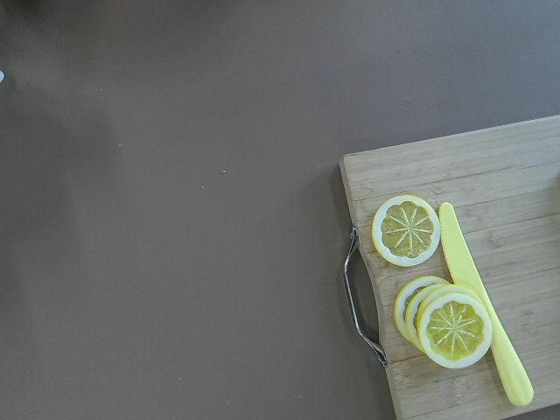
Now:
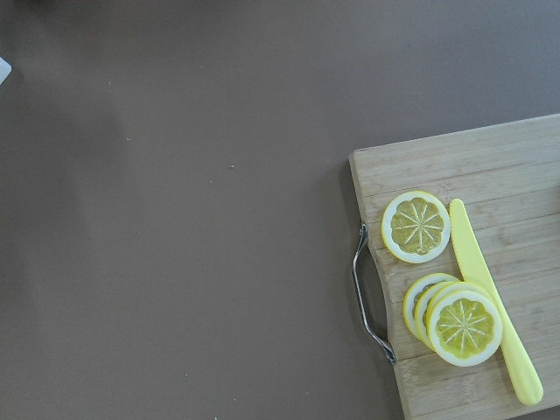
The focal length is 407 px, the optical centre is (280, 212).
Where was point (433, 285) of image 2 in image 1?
[424, 288]
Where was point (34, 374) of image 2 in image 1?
[27, 380]
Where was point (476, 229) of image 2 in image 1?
[465, 232]
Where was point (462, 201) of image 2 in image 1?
[451, 205]
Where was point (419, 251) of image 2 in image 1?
[409, 254]
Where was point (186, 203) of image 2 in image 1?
[179, 208]
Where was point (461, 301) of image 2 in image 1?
[451, 304]
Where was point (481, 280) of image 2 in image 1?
[471, 283]
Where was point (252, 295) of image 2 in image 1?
[244, 299]
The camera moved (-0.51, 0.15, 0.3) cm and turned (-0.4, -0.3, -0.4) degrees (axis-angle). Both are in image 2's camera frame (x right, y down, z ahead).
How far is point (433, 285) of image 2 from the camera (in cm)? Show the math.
Same point in image 1: (424, 288)
Lens distortion: small
With the camera's turn undone = (424, 288) rotated by (0.4, 0.3, 0.4) degrees = (426, 286)
Shift in x = 426 - 433 = -7 px, too small to triangulate
Estimated depth: about 33.0 cm
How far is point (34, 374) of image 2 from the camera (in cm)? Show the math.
Same point in image 1: (27, 380)
Lens distortion: small
With the camera's turn undone = (27, 380) rotated by (0.4, 0.3, 0.4) degrees = (30, 374)
Shift in x = 30 - 34 = -4 px, too small to triangulate
Estimated depth: about 31.7 cm
